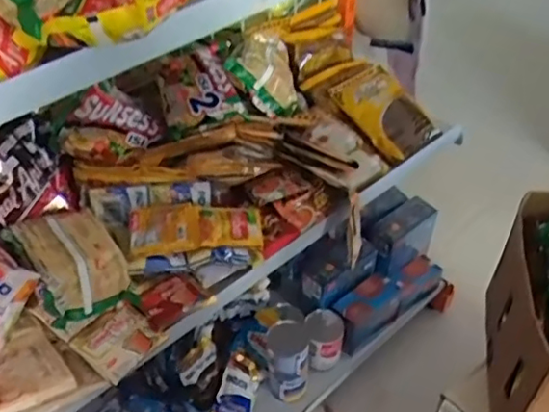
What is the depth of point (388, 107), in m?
0.99
